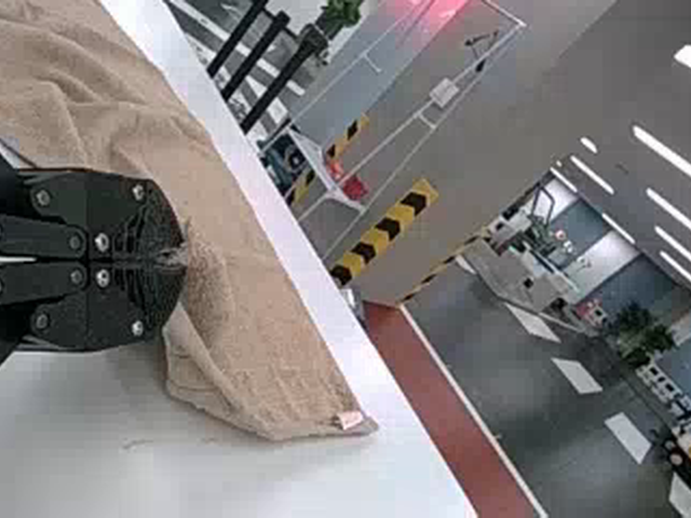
Roughly how much farther back than the spot at [210, 480] is the spot at [530, 441]?

9.9 ft

Of the two, the spot at [424, 93] and the spot at [22, 76], which one is farther back?

the spot at [424, 93]

Estimate the distance between the camera and the tan cloth at [232, 322].

1.2 ft

How far away does the spot at [413, 376] sit from the point where this was shot?

8.7 ft

Estimate the camera's range to the spot at [419, 150].

7.9 ft

